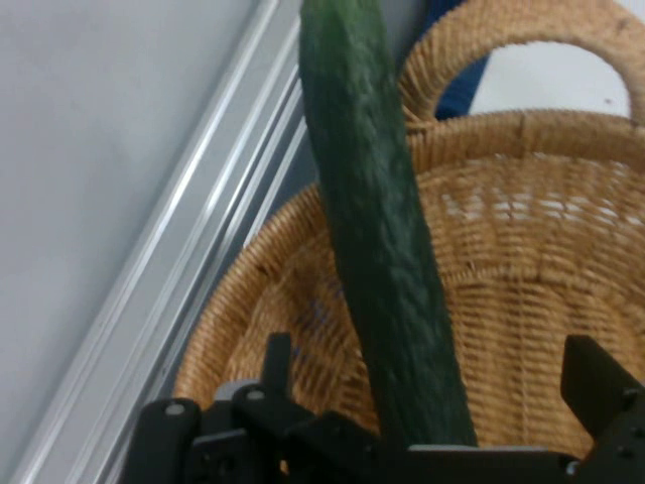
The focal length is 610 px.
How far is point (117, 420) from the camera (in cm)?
36.0
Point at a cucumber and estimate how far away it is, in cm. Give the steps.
Position in the image: (389, 253)
Edge pixels: (331, 235), (422, 215)
Apparent size = sqrt((422 - 331)^2 + (235 - 215)^2) = 93 px
Real size ≈ 3.3 cm
Distance from the camera = focal length * real size / apparent size = 610 * 3.3 / 93 = 21.6 cm
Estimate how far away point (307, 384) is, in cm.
29.2
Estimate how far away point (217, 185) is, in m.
0.403
